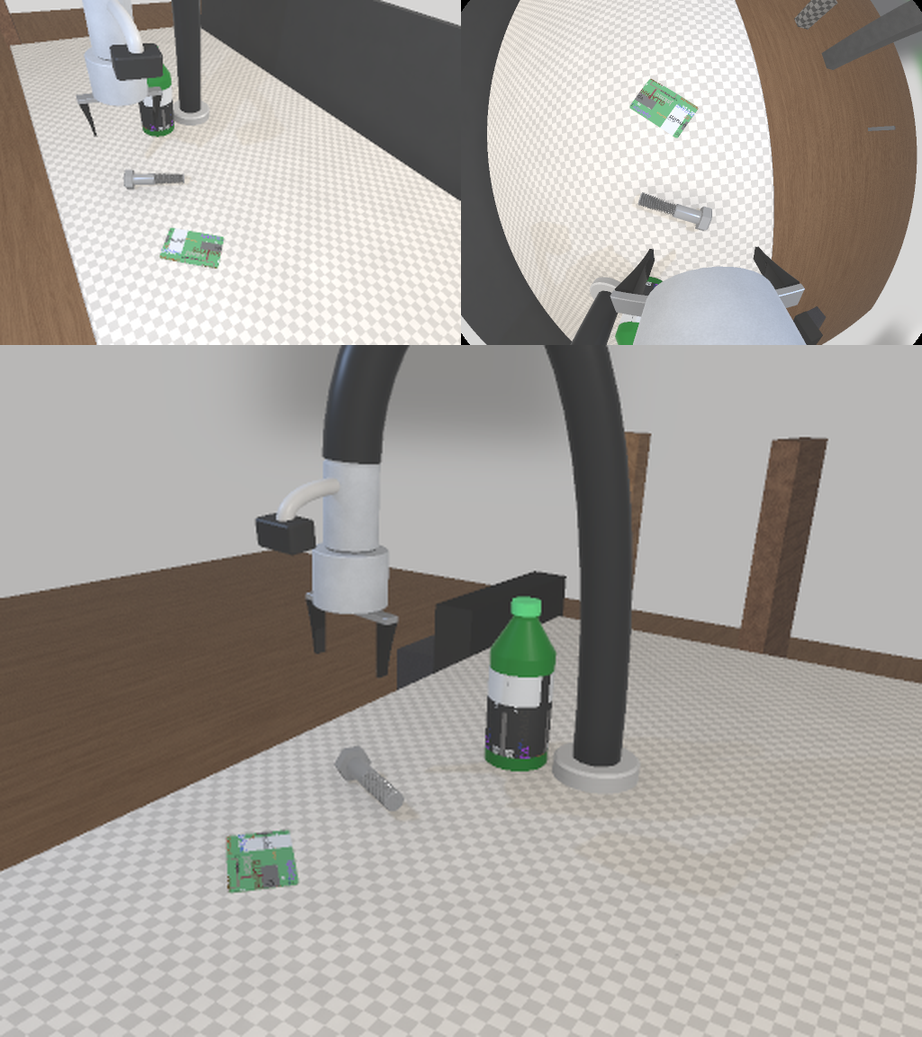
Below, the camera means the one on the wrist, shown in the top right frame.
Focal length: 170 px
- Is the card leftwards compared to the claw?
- Yes.
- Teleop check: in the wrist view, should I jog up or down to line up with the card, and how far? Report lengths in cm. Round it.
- 14 cm up.
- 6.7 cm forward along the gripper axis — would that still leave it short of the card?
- Yes.
